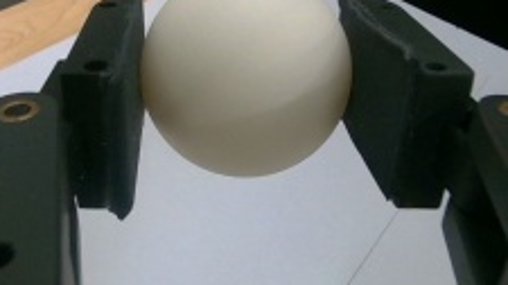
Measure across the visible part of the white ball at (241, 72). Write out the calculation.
Real size ≈ 4.4 cm
Endpoints: (143, 72), (351, 72)
Size in the image = 351 − 143 = 208 px
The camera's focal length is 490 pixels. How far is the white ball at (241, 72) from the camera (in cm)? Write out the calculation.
Distance from the camera = focal length × real size / size in the image = 490 × 4.4 / 208 = 10.4 cm
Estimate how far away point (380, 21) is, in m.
0.098
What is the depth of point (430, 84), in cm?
8.1
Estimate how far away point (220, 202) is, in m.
0.330
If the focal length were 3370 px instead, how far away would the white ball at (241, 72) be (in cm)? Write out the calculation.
Distance from the camera = focal length × real size / size in the image = 3370 × 4.4 / 208 = 71.3 cm
